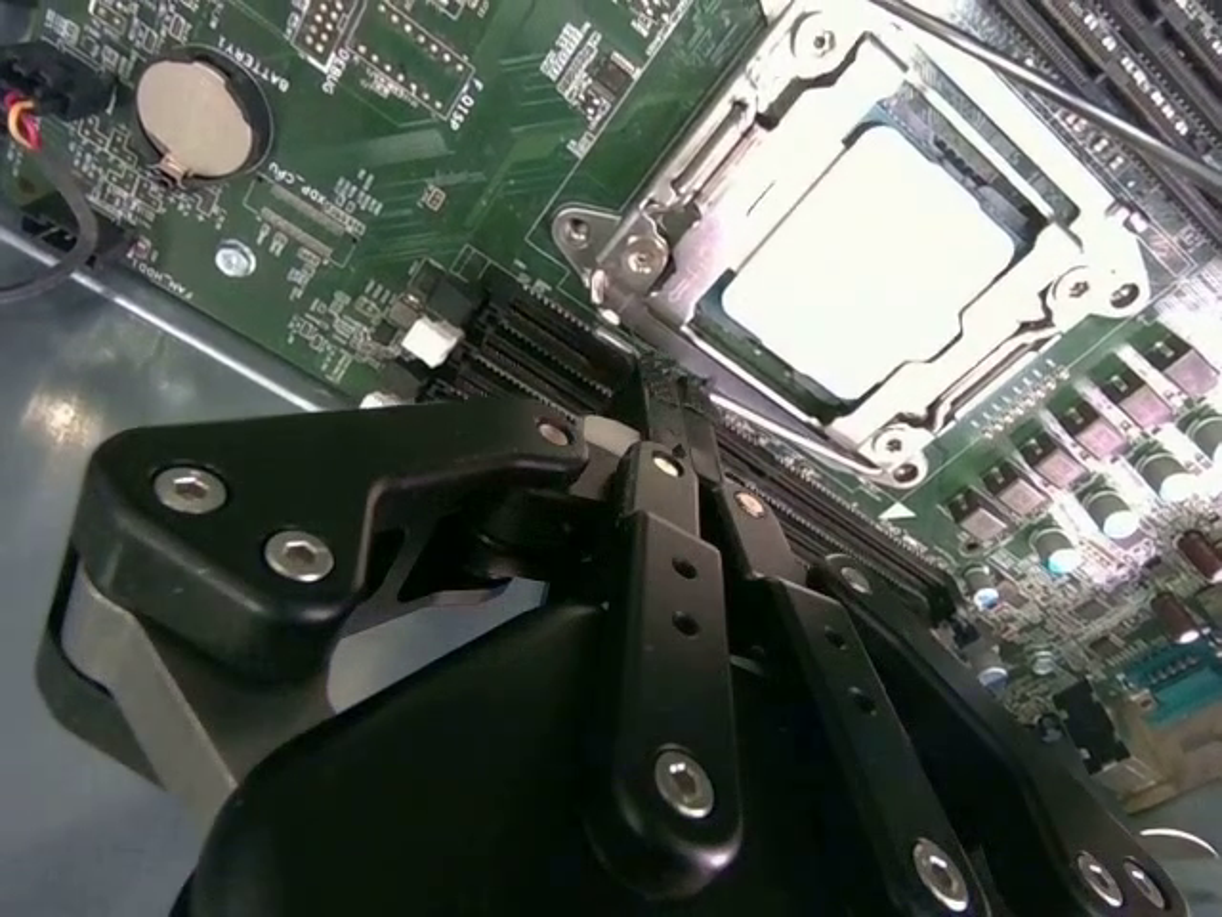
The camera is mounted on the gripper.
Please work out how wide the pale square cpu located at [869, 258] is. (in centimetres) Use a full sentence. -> Width-wise, the pale square cpu located at [869, 258] comes in at 4.3 centimetres.
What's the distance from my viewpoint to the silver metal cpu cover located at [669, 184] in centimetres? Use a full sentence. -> Judging by eye, the silver metal cpu cover located at [669, 184] is 13.5 centimetres from the camera.
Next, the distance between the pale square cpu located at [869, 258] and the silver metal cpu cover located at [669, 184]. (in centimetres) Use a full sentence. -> The straight-line distance between the pale square cpu located at [869, 258] and the silver metal cpu cover located at [669, 184] is 3.9 centimetres.
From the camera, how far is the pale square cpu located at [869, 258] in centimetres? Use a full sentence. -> The image puts the pale square cpu located at [869, 258] at a depth of 13.9 centimetres.
